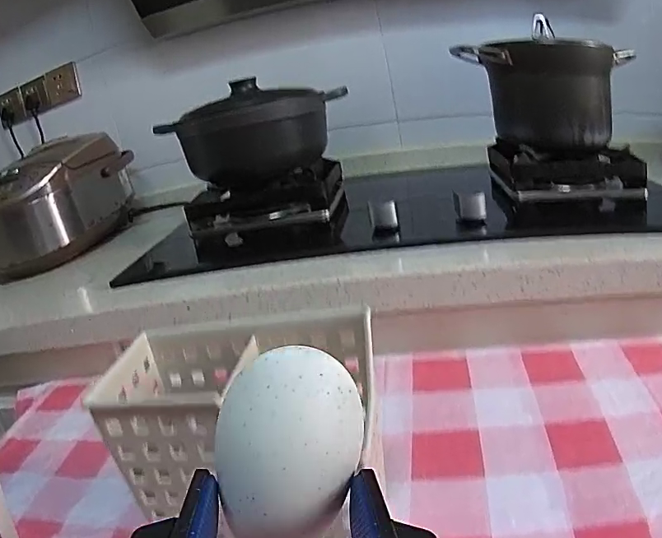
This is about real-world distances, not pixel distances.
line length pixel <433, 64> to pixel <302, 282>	67.5 cm.
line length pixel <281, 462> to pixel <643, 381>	43.7 cm.
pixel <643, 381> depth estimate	40.9 cm.
